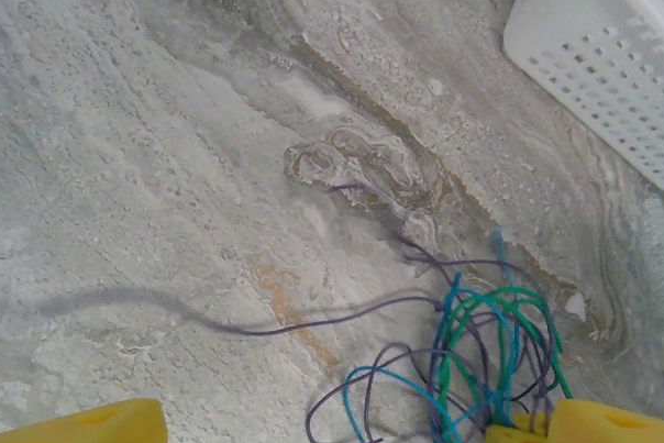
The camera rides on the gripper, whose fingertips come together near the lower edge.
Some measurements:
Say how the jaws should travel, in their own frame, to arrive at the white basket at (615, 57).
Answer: 0.136 metres to the right, 0.072 metres up, 0.183 metres forward
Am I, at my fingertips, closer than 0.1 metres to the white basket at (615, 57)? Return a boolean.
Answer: False
